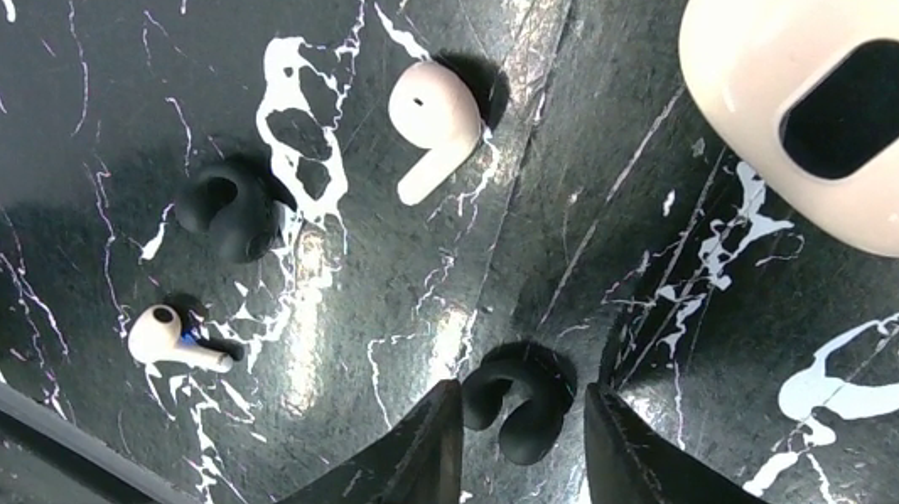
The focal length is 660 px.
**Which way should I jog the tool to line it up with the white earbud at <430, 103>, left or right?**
left

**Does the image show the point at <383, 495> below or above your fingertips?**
below

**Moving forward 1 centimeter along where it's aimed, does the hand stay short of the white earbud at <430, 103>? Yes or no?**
yes

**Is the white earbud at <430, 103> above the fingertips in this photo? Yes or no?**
yes

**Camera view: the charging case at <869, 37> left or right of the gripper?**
right

